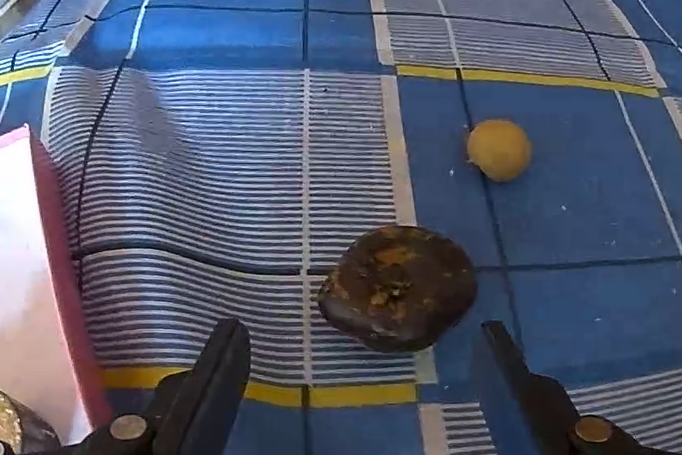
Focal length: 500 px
Scanning this photo from bottom to top, which do you reach first, the dark brown wrinkled fruit at (398, 288) or the small round yellow fruit at (497, 149)? the dark brown wrinkled fruit
If the photo were flipped upside down, which of the small round yellow fruit at (497, 149) or the dark brown wrinkled fruit at (398, 288) would end up nearer the bottom edge? the small round yellow fruit
Which half of the photo could be discarded by mistake without losing the small round yellow fruit at (497, 149), right or left? left
